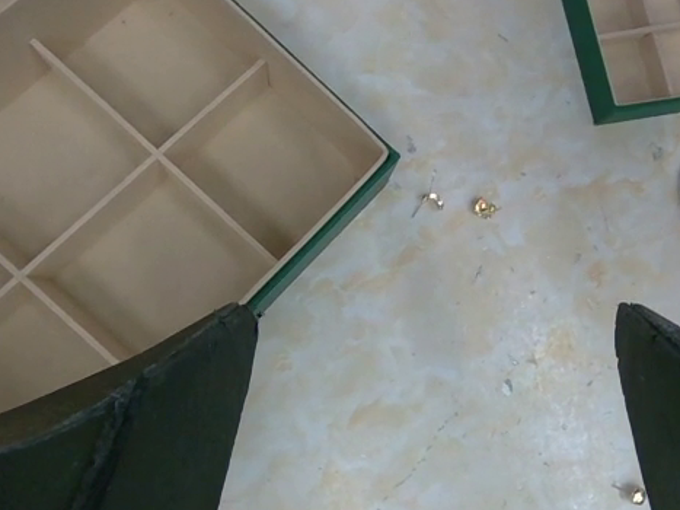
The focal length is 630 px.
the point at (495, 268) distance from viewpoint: 34.8 centimetres
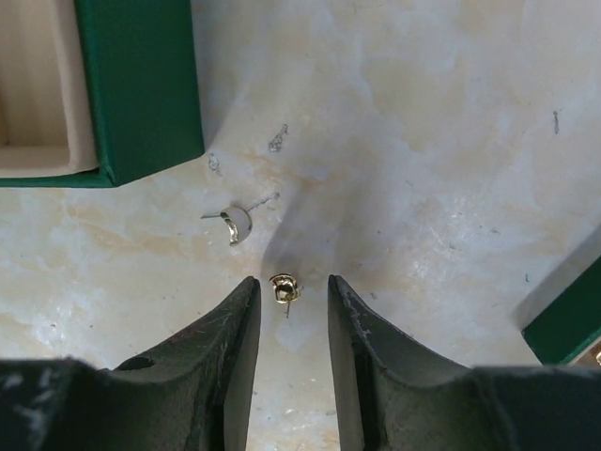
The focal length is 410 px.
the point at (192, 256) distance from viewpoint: 16.0 centimetres
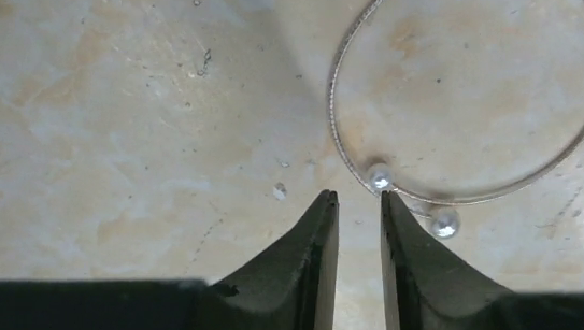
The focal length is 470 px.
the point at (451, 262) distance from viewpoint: 8.5 centimetres
